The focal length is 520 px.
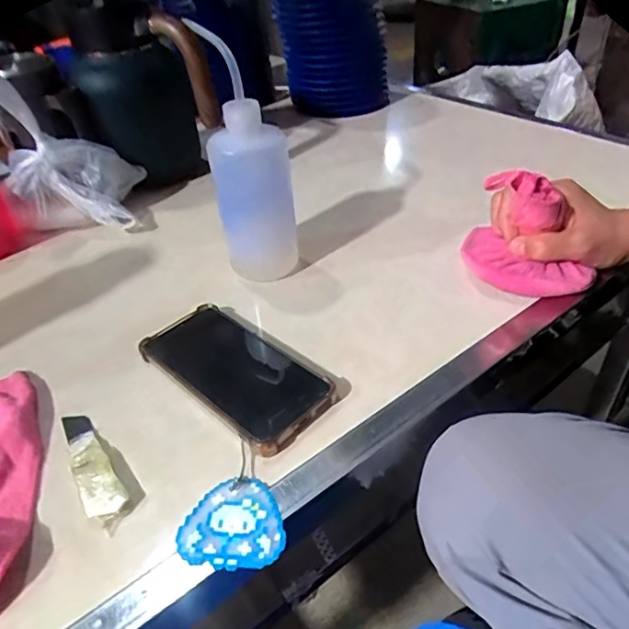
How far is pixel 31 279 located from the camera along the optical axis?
0.534 metres

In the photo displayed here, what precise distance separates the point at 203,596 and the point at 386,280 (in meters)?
0.318

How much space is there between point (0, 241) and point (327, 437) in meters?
0.494

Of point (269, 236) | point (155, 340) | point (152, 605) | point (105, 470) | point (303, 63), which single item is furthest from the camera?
point (303, 63)

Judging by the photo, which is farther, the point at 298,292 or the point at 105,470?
the point at 298,292

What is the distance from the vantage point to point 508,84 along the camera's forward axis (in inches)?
50.05

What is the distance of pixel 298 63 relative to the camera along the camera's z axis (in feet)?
2.925

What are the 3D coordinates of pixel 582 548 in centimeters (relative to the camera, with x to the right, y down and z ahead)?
(16.6, 14.5, 32.0)

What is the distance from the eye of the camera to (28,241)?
2.091 ft

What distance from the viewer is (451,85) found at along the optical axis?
5.120 feet

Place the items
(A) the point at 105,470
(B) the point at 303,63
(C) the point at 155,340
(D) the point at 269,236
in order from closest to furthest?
(A) the point at 105,470, (C) the point at 155,340, (D) the point at 269,236, (B) the point at 303,63

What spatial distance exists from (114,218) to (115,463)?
1.115ft

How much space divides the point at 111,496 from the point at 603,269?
446 millimetres

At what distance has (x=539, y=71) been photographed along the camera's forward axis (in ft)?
3.789

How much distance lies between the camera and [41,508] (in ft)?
1.084

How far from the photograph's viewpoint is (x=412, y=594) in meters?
0.712

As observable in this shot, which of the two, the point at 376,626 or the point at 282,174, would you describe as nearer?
the point at 282,174

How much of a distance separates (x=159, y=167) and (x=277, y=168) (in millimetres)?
283

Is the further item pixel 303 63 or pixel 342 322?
pixel 303 63

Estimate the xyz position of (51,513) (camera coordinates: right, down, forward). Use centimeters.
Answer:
(-16.6, 12.6, 32.7)

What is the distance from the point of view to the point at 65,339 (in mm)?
467

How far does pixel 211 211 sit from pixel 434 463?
422mm

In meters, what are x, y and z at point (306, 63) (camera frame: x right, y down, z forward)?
(-0.013, -0.432, 0.888)
